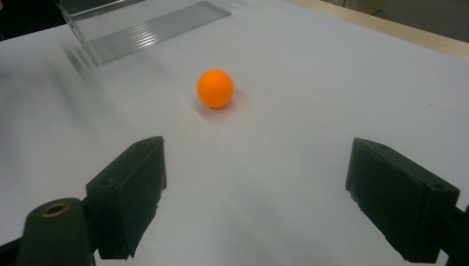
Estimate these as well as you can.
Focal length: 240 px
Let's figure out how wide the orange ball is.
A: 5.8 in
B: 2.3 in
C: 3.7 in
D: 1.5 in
D: 1.5 in
